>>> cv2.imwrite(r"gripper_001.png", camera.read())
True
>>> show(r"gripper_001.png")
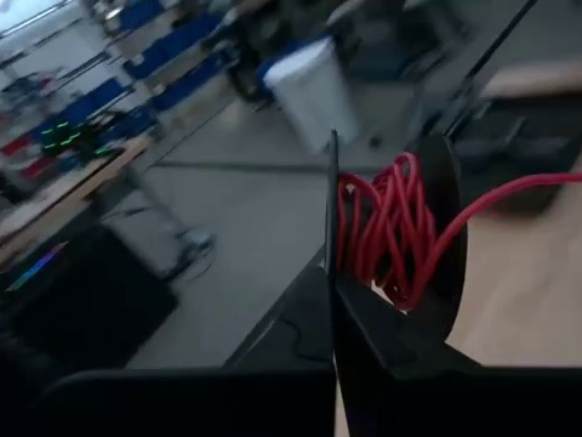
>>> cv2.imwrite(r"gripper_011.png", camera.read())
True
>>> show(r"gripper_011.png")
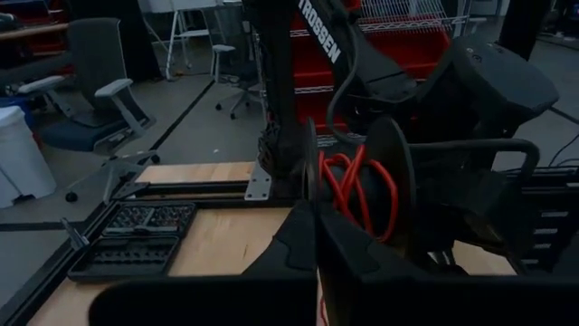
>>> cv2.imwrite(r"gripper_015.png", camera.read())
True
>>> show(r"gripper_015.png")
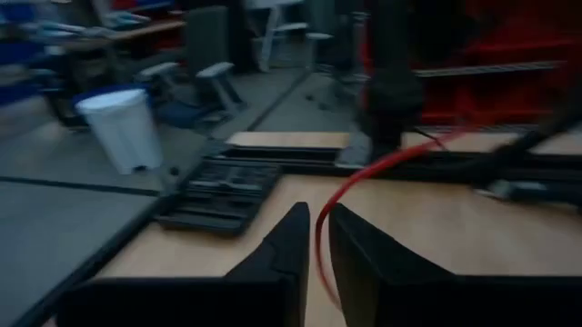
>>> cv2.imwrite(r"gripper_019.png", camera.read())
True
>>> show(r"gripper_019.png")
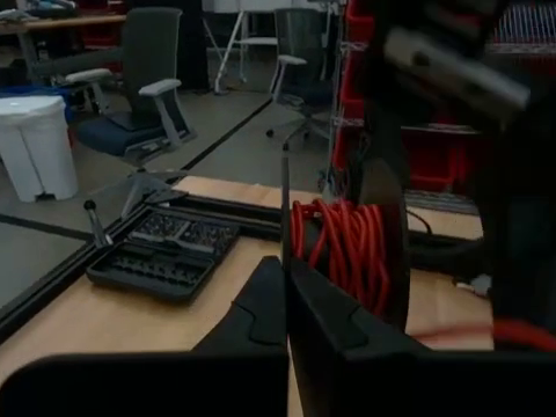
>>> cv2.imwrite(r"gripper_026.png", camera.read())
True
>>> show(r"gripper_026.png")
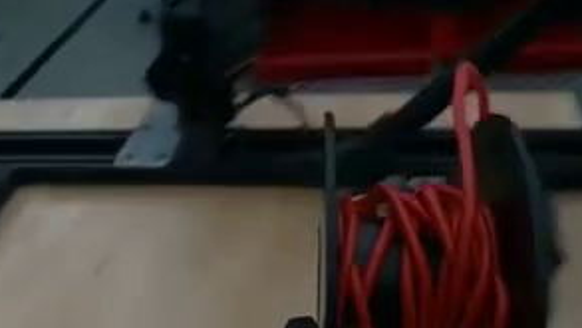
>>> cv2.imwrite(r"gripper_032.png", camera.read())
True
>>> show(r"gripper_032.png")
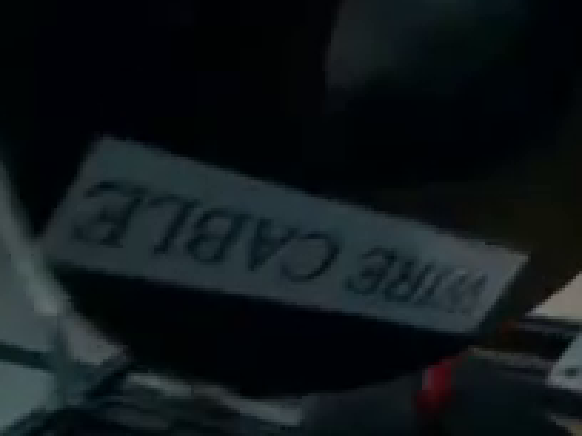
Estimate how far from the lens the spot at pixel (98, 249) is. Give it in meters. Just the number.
0.06
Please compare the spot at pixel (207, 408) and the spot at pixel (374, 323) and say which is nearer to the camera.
spot at pixel (374, 323)
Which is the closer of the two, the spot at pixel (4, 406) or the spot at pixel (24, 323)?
spot at pixel (4, 406)
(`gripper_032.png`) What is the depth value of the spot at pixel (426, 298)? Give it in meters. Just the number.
0.08
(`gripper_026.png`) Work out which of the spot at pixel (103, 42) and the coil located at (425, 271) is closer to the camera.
coil located at (425, 271)
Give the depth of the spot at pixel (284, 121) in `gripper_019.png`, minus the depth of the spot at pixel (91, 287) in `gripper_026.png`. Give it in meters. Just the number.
3.30
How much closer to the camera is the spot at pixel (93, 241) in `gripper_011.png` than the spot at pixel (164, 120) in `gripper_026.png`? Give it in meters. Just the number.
0.12
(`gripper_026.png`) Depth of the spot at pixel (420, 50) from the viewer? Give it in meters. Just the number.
1.85
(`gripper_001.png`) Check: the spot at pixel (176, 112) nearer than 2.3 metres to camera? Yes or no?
No
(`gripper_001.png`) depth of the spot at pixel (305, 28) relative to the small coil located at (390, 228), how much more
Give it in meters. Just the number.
3.11
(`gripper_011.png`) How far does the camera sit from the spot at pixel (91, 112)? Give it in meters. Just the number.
1.98
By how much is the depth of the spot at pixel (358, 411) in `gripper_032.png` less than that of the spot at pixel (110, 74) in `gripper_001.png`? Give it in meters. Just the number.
4.16
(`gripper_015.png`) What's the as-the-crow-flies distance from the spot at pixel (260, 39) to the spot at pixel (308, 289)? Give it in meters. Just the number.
4.86
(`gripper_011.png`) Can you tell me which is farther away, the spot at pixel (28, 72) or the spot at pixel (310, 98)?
spot at pixel (28, 72)
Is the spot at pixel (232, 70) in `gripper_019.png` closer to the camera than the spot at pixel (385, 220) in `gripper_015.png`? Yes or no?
No
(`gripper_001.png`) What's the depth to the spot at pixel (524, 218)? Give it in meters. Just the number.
0.44
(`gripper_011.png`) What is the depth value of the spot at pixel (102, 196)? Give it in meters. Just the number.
2.02
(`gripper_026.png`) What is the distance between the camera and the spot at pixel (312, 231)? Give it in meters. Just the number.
0.53
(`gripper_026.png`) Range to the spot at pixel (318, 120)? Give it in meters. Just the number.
0.66
